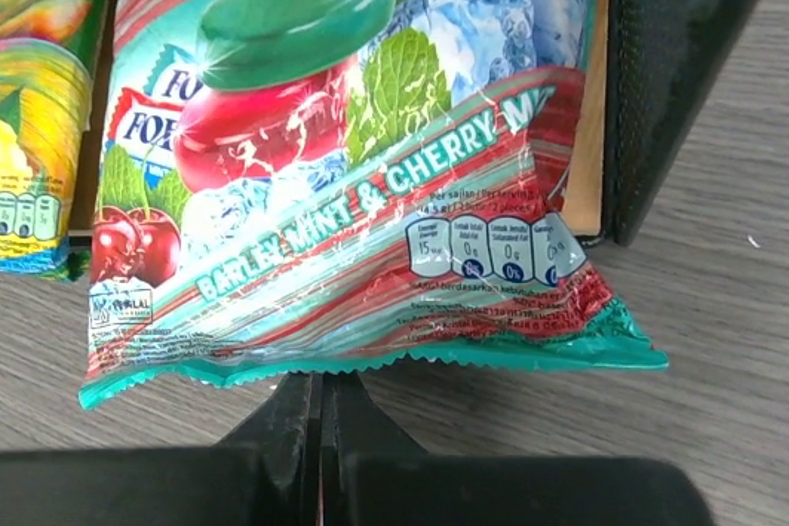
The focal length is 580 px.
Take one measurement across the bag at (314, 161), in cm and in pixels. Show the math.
Actual size ≈ 10.7 cm
Endpoints: (102, 176), (571, 144)
Size in pixels = sqrt((571 - 102)^2 + (176 - 144)^2) = 470 px
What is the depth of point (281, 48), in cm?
12.2
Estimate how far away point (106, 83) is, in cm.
16.1
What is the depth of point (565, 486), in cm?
3.3
